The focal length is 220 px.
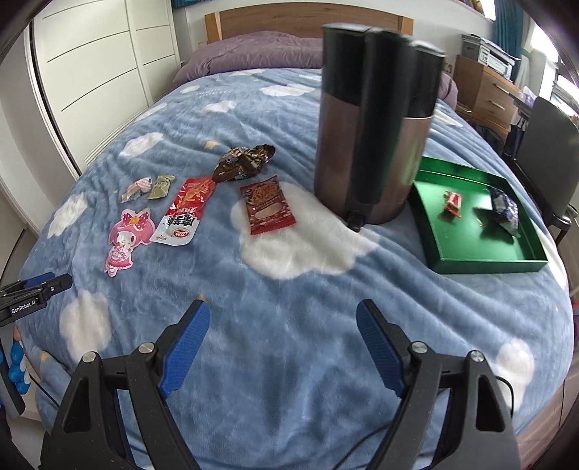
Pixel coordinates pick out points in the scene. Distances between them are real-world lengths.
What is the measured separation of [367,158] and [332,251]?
0.399ft

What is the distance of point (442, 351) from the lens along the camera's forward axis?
0.165 m

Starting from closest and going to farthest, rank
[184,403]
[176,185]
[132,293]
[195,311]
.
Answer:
[195,311] → [184,403] → [132,293] → [176,185]

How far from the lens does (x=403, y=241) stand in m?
0.252

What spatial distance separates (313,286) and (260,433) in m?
0.159

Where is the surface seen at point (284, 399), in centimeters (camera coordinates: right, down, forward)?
(0.2, 14.0, 16.2)

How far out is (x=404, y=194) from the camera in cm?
25.6

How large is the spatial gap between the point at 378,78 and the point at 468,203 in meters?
0.337

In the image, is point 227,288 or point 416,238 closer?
point 227,288

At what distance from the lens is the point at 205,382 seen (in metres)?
0.174

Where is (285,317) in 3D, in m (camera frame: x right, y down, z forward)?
(0.003, 0.074, 0.209)

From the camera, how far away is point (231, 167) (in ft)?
1.026

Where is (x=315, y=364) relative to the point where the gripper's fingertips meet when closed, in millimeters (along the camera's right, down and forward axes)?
(28, 74, 48)

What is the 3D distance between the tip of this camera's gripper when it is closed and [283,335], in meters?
0.086

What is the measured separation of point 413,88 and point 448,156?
1.123 ft

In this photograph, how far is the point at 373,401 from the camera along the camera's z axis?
0.499 ft

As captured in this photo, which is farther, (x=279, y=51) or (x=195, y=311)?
(x=279, y=51)

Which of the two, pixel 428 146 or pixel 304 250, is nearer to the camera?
pixel 304 250

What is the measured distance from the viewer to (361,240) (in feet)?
0.806

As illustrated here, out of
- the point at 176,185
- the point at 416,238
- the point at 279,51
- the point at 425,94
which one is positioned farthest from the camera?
the point at 279,51

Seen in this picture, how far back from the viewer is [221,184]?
0.326 metres

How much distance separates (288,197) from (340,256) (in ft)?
0.348

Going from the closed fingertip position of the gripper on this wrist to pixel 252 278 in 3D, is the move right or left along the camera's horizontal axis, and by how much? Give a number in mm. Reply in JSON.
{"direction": "left", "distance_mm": 34}

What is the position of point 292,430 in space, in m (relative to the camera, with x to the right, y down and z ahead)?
(0.009, 0.171, 0.148)

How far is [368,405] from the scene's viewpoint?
151mm

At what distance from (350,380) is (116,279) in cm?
31.1

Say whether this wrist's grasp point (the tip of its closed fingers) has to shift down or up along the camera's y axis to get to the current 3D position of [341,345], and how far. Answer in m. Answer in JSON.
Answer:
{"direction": "down", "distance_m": 0.060}
